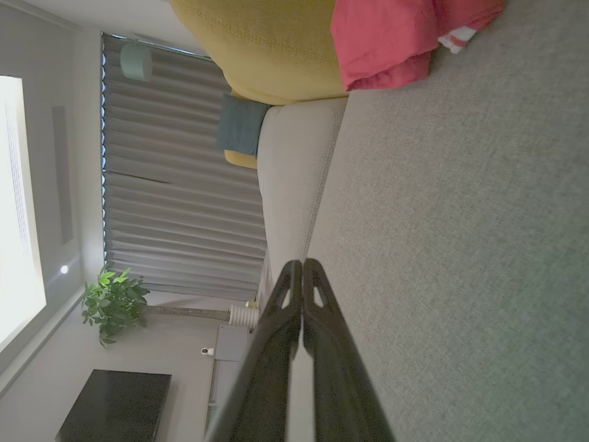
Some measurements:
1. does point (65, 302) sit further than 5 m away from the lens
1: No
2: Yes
1: No
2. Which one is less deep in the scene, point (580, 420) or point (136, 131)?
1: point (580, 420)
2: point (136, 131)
1: point (580, 420)
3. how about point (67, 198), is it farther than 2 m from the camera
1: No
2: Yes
2: Yes
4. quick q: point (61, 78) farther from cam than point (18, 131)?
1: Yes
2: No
1: Yes
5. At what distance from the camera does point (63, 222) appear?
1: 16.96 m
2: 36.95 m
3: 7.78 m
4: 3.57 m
4: 3.57 m
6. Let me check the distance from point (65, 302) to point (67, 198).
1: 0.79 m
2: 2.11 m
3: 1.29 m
3: 1.29 m
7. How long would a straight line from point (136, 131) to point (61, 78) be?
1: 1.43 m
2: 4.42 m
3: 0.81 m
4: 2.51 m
3: 0.81 m
